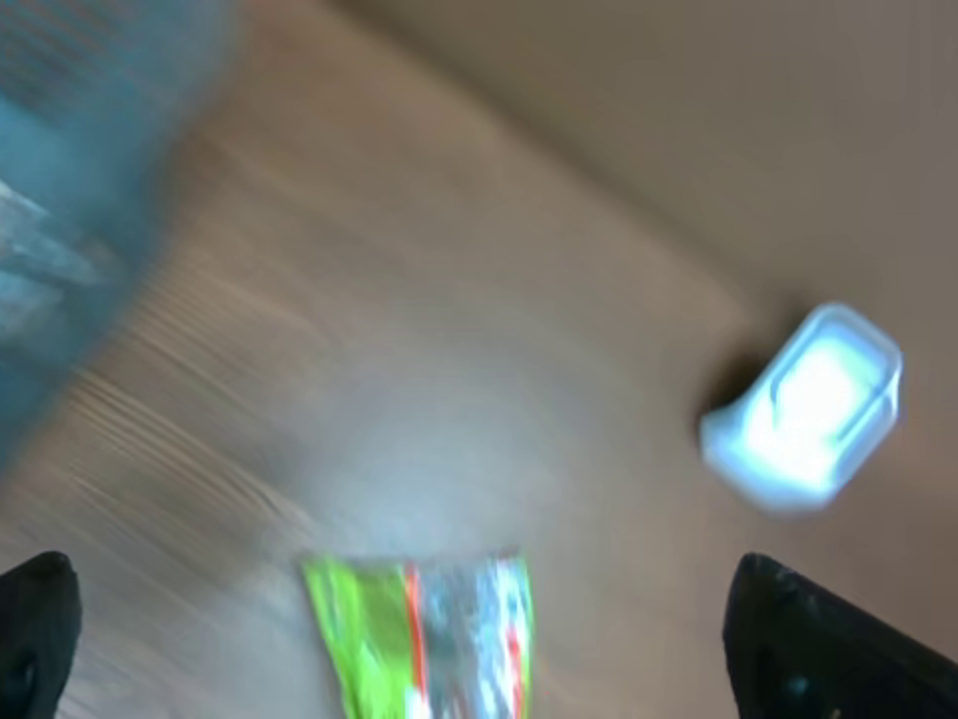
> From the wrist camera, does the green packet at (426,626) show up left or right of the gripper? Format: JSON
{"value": "right"}
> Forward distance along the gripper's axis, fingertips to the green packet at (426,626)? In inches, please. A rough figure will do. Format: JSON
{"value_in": 10}
